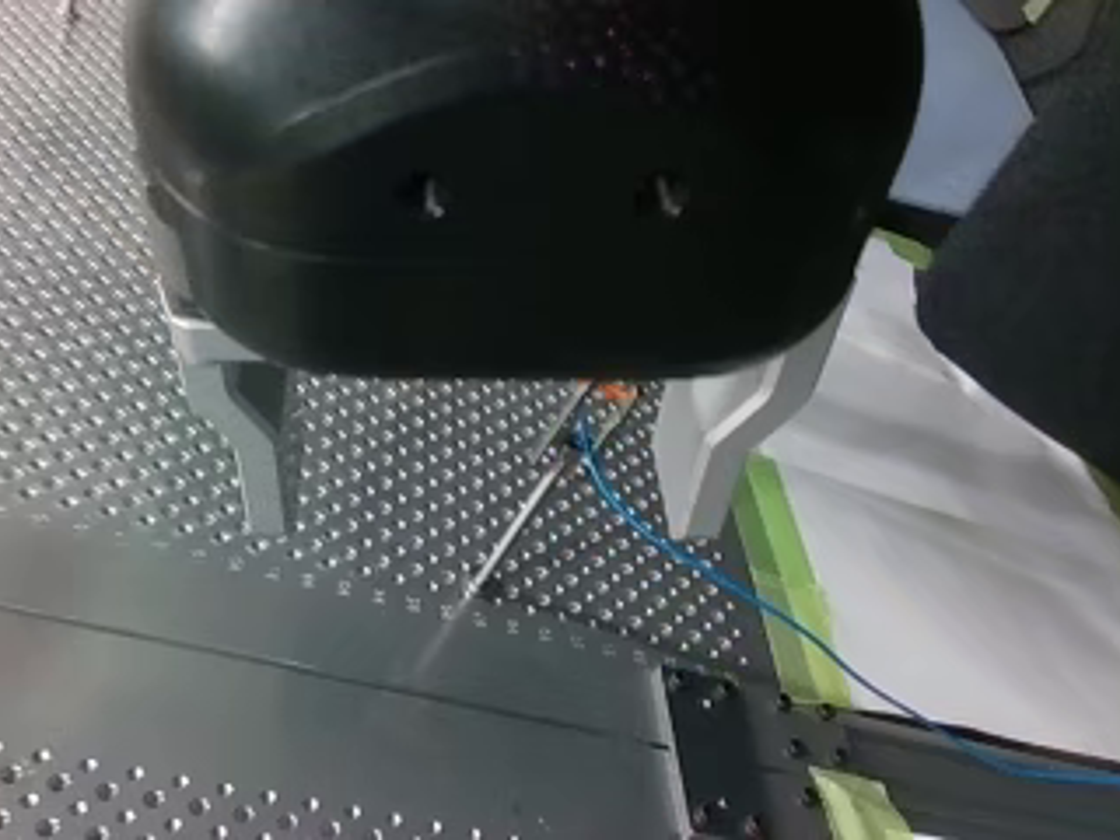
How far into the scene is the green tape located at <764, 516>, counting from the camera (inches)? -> 29.3 in
